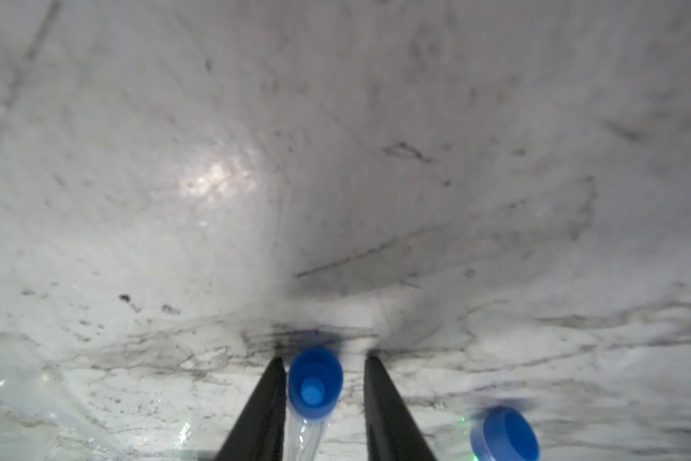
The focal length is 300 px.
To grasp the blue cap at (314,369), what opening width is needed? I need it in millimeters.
15 mm

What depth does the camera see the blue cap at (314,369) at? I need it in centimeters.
8.5 cm

